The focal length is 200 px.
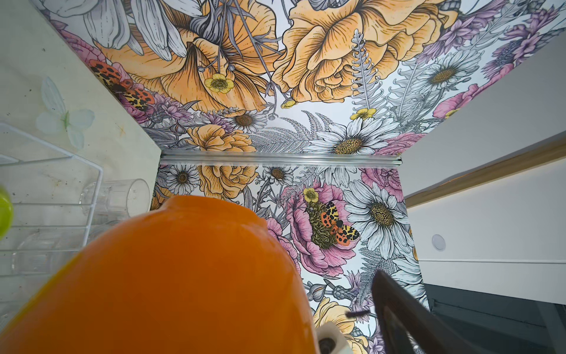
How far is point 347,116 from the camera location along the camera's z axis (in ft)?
1.97

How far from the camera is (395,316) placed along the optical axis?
0.07 m

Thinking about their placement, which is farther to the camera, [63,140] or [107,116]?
[107,116]

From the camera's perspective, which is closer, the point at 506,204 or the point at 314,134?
the point at 314,134

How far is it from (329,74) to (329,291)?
0.63m

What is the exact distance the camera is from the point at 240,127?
24.82 inches

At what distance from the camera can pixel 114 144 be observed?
467mm

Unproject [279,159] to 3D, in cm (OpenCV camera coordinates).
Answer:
(1.2, -4.3, 79.8)

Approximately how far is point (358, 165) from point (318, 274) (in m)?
0.43

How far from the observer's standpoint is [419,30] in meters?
0.38

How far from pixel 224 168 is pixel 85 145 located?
43.1 cm

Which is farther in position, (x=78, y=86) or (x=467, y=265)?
(x=467, y=265)

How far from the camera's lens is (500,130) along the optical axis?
1.34 meters

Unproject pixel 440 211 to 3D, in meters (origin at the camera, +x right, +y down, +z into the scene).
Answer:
(1.475, 0.346, 1.771)

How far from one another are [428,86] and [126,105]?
2.585ft

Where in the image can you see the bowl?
(171,276)

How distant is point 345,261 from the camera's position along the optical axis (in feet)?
2.31

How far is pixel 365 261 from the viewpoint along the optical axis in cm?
71.1
